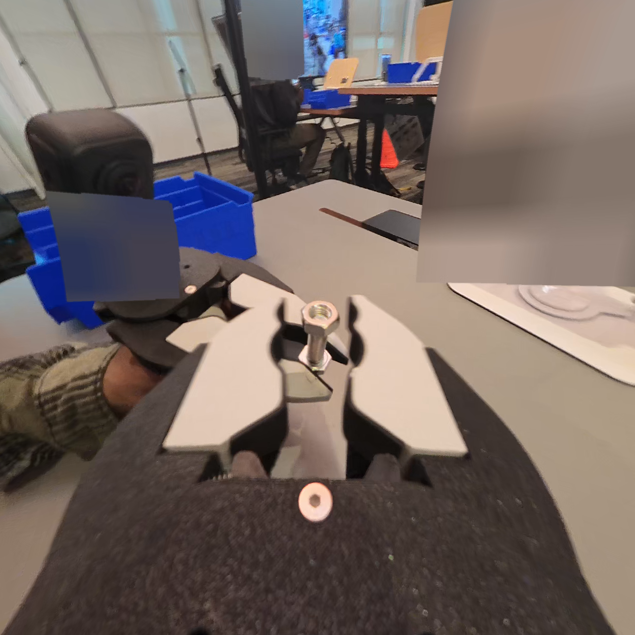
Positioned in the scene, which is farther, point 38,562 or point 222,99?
point 222,99

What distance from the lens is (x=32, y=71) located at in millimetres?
3059

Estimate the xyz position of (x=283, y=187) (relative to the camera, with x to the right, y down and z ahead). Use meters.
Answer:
(-0.340, -1.322, 2.699)

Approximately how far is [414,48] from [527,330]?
6917 mm

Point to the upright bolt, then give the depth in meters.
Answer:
[315,343], 0.133 meters

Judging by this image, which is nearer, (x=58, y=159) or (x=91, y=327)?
(x=58, y=159)

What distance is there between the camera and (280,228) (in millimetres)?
552

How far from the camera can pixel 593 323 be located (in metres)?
0.311

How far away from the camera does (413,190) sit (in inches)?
110.80

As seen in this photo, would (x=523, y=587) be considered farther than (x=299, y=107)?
No

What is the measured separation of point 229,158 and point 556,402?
5.165 metres

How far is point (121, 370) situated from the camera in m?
0.182

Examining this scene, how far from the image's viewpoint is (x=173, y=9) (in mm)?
3456

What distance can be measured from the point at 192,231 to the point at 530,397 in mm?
437

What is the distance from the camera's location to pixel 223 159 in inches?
169.78

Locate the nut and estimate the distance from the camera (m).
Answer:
[319,315], 0.128 m

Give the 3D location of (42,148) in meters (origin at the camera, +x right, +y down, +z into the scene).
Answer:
(-0.109, -0.067, 0.105)

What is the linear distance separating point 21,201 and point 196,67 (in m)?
2.963

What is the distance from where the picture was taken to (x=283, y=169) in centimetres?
249.3
